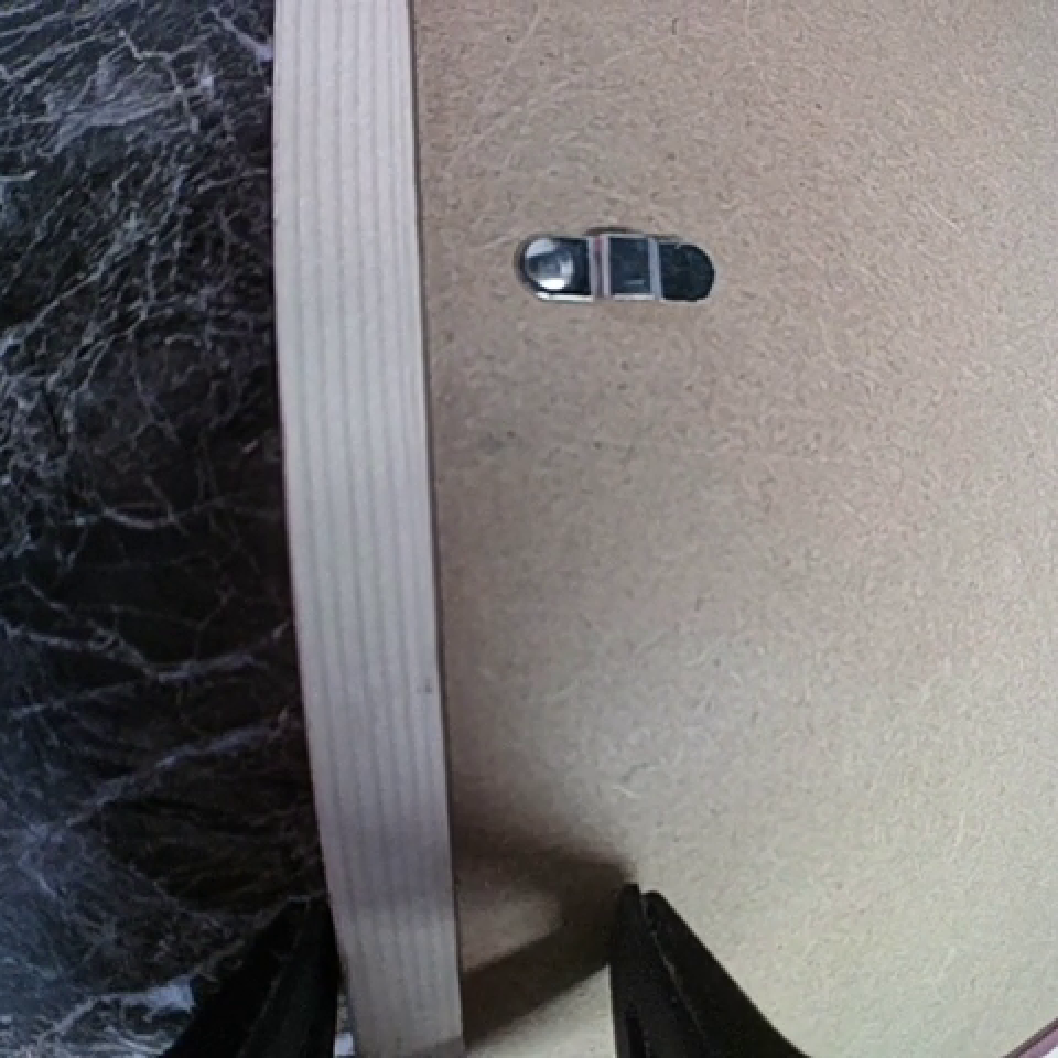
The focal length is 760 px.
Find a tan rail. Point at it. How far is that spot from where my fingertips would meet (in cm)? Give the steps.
Where the fingertips would meet: pixel (475, 932), depth ~ 9.2 cm
Tan rail: pixel (355, 552), depth ~ 7.7 cm
Ahead = object depth - fingertip depth = 7.7 - 9.2 = -1.5 cm
Right of the fingertips ~ -1.3 cm
Down from the fingertips ~ -5.2 cm
Distance = sqrt(ahead**2 + right**2 + down**2) = sqrt((-1.5)**2 + (-1.3)**2 + (-5.2)**2) = 5.6 cm
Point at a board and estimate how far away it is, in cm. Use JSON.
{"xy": [805, 552], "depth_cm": 9.6}
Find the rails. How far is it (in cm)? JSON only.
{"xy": [620, 267], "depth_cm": 8.6}
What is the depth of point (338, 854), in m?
0.079
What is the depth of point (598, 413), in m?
0.088
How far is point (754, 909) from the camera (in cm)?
10.2
